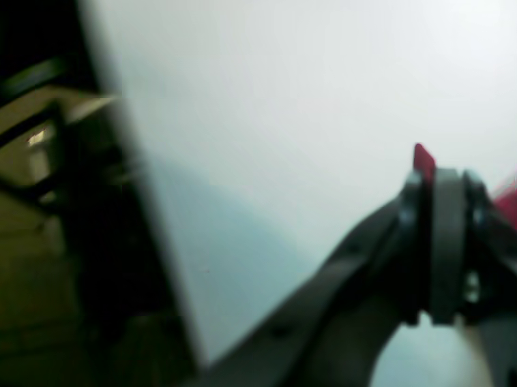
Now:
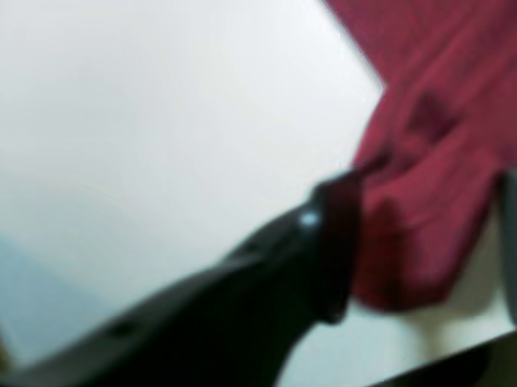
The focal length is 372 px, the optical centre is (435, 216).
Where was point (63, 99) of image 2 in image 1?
[321, 97]
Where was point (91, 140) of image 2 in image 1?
[335, 134]
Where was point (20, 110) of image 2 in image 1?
[278, 98]
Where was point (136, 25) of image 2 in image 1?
[406, 50]
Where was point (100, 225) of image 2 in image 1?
[321, 205]
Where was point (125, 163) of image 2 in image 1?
[361, 158]
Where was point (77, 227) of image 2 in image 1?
[299, 203]
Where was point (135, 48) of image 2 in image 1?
[400, 68]
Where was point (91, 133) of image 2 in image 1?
[338, 129]
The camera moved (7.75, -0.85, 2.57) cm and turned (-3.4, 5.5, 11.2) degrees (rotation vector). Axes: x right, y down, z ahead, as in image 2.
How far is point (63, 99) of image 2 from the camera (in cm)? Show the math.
Same point in image 1: (321, 97)
Lens distortion: too large to triangulate
Estimated depth ≈ 16.9 cm
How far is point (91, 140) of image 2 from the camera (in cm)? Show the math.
Same point in image 1: (335, 134)
Lens distortion: too large to triangulate
Estimated depth ≈ 17.1 cm
